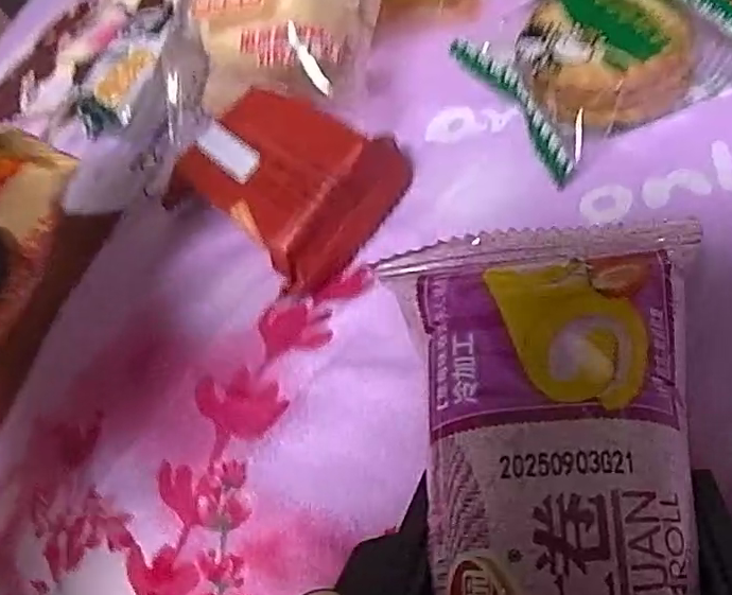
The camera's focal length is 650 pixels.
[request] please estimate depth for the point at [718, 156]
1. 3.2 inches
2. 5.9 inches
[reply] 2
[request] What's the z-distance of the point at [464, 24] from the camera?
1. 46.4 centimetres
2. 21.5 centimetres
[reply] 2
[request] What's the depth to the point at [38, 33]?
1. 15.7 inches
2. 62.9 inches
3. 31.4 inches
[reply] 1
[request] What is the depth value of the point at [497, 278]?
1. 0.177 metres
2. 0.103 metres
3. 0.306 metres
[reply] 2
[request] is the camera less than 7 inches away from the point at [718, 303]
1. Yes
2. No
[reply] 1
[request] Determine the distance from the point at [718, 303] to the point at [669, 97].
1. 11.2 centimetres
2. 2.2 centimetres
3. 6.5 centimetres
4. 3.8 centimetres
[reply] 3
